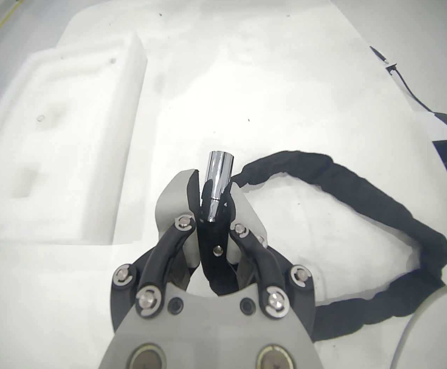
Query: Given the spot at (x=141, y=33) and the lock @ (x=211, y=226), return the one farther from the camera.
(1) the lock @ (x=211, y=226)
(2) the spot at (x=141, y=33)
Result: (2)
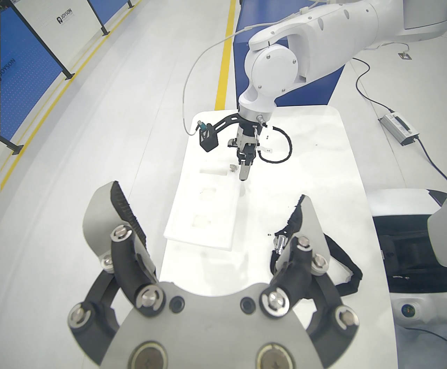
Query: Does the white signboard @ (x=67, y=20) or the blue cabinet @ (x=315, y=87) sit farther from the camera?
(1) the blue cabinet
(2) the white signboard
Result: (2)
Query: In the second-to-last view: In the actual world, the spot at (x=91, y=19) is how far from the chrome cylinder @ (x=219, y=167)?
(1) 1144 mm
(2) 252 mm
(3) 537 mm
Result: (3)
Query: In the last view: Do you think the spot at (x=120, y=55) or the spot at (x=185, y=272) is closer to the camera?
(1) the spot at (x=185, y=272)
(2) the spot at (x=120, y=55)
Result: (1)
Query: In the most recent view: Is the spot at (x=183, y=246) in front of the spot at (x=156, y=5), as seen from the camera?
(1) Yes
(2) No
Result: (1)
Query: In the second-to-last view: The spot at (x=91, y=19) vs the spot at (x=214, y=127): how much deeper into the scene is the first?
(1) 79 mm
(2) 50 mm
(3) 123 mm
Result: (3)
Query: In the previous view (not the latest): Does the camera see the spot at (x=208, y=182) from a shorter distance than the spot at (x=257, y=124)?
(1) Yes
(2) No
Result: (1)
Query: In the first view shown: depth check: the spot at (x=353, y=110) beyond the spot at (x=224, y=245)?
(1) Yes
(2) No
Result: (1)
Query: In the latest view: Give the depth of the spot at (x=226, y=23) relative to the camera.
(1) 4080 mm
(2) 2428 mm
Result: (2)
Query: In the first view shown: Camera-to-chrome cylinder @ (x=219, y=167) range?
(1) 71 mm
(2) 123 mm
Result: (2)
